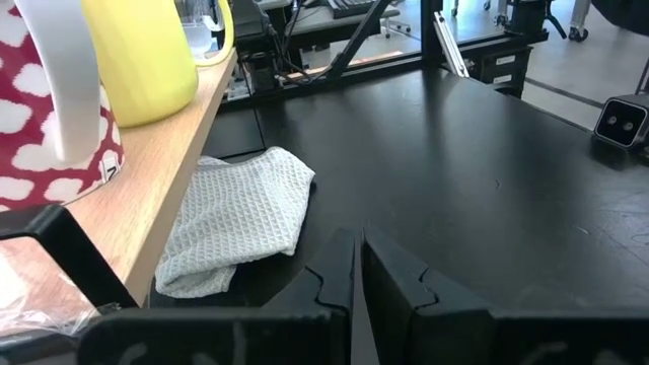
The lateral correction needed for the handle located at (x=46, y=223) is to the left.
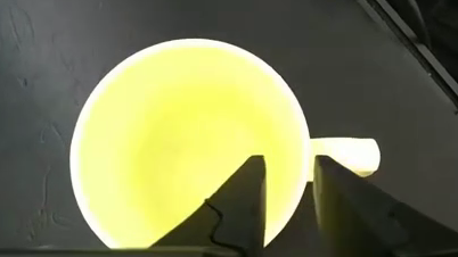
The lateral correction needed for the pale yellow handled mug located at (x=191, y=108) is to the left.
